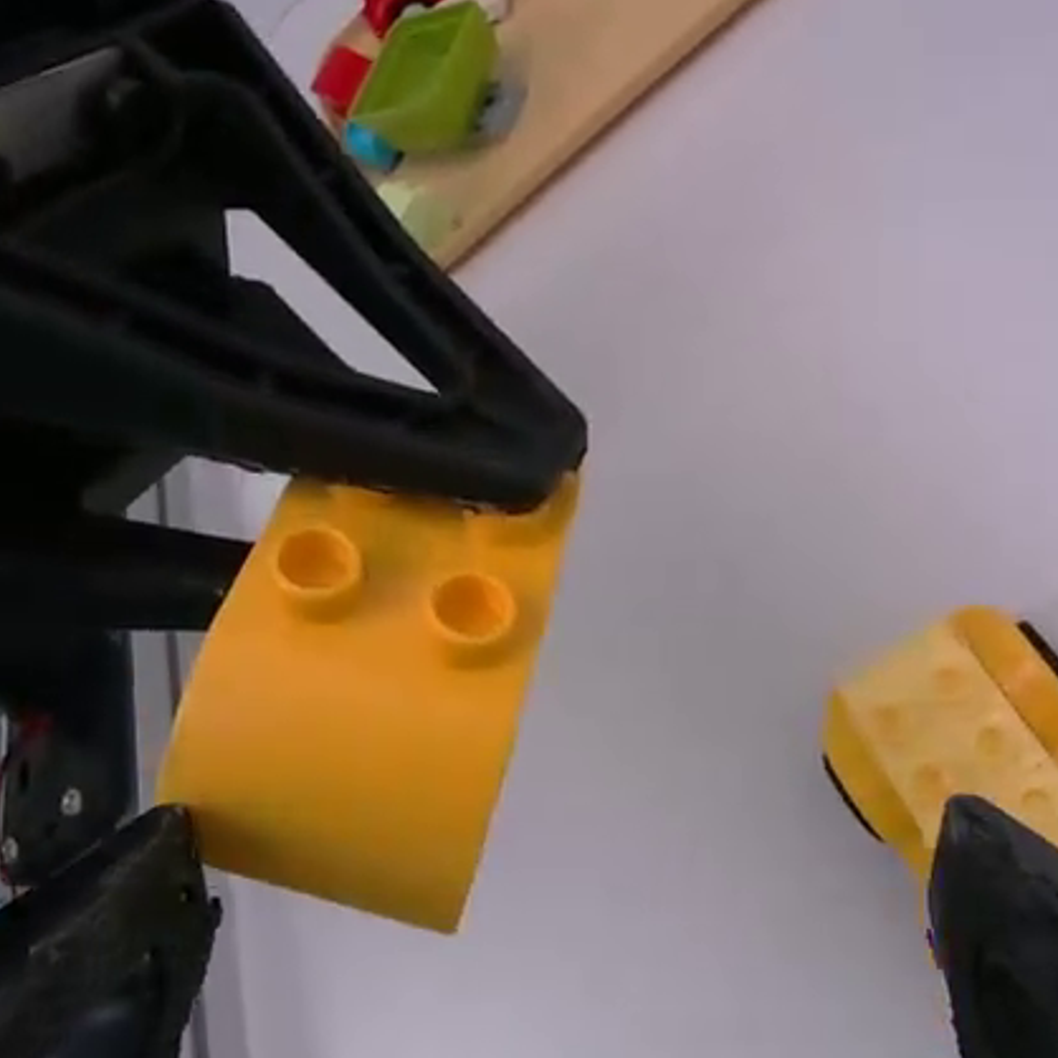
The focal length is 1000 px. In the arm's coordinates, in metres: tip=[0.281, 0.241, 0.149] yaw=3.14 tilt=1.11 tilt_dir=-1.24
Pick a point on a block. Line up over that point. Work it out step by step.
Block: at (370, 674)
Going straight down, the gripper lands at: (1021, 996)
Offset right in the image ≈ -0.010 m
Offset up in the image ≈ 0.015 m
Image right, in the arm's axes = (cos(yaw), sin(yaw)) = (cos(3.14), sin(3.14)) = (-1.000, 0.002)
Image up, in the arm's axes = (-sin(yaw), cos(yaw)) = (-0.002, -1.000)
Move = offset right · image right + offset up · image up = -0.010 · (-1.000, 0.002) + 0.015 · (-0.002, -1.000) = (0.010, -0.015) m
Target = tip + move = (0.281, 0.241) + (0.010, -0.015) = (0.291, 0.226) m
Distance to move = √(0.010² + (-0.015)²) = 0.018 m
Lined up before moving (within 0.02 m)? 0.018 < 0.02, so yes
